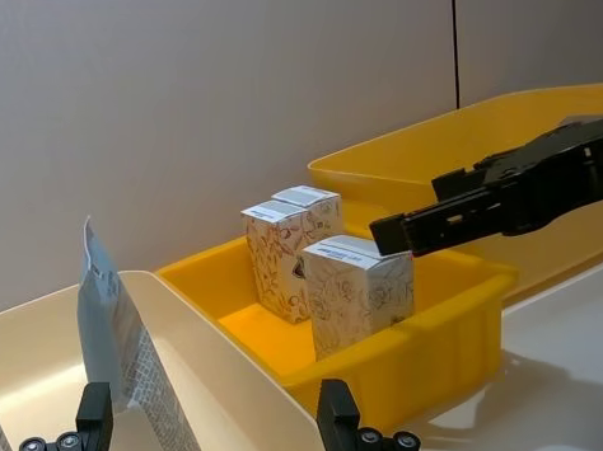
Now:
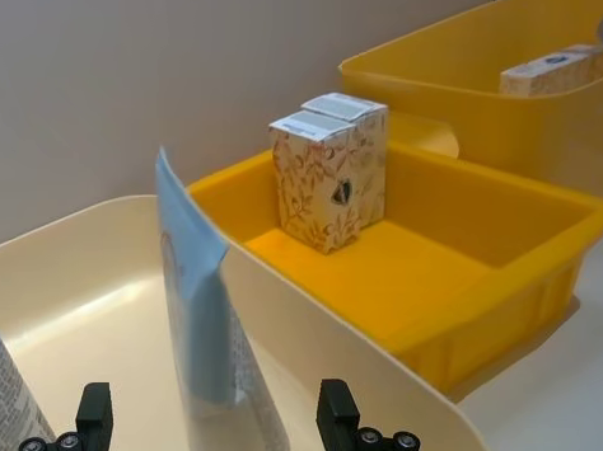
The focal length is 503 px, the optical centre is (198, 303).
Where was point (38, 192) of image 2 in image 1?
[44, 266]
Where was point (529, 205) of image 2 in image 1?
[453, 273]
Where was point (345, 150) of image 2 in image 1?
[300, 231]
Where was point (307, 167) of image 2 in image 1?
[269, 245]
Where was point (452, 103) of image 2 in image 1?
[387, 189]
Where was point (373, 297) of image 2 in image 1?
hidden
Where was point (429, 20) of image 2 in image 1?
[395, 126]
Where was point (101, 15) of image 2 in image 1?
[99, 129]
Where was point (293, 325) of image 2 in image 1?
[228, 372]
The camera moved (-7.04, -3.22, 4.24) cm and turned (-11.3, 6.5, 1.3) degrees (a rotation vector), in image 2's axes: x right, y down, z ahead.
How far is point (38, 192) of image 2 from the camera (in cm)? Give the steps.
Match in image 1: (44, 266)
Lens distortion: small
Without the rotation = (44, 266) rotated by (11.3, -6.5, -1.3) degrees = (-30, 164)
Disparity in x = -30 - 38 = -68 px
Pixels from centre = -30 - 198 = -228 px
Depth = (focal length × move right - pixels from centre × move ahead) / disparity = (503 × (-7.04) - (-228) × 4.24) / (-68) = (-3541.12 - (-966.72)) / (-68) = -2574.4 / (-68) = 37.9 cm
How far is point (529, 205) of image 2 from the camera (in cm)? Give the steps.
Match in image 1: (453, 273)
Lens distortion: small
Without the rotation = (453, 273) rotated by (11.3, -6.5, -1.3) degrees = (390, 170)
Disparity in x = 390 - 529 = -139 px
Pixels from centre = 390 - 198 = 192 px
Depth = (focal length × move right - pixels from centre × move ahead) / disparity = (503 × (-7.04) - 192 × 4.24) / (-139) = (-3541.12 - 814.08) / (-139) = -4355.2 / (-139) = 31.3 cm
